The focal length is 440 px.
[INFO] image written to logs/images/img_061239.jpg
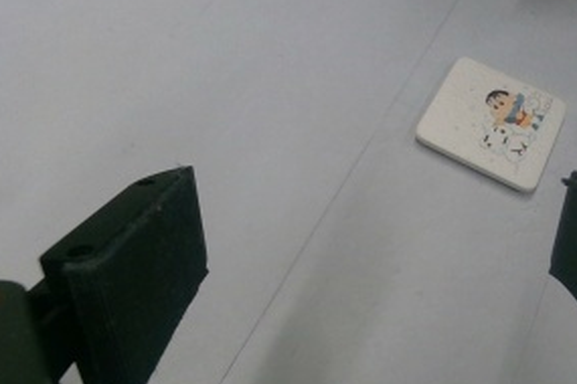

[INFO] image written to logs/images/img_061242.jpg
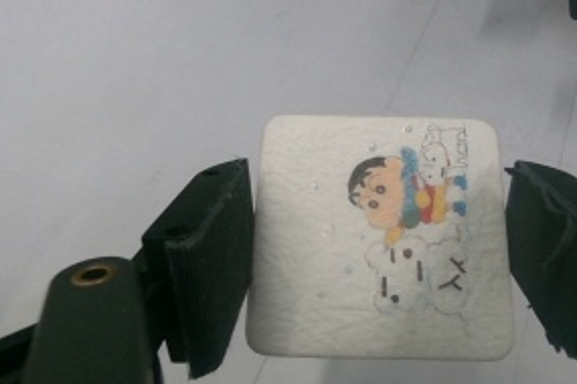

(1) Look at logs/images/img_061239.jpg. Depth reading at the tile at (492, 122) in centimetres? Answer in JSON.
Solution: {"value_cm": 20.3}
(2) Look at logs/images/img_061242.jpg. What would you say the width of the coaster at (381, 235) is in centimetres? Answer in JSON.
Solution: {"value_cm": 5.3}
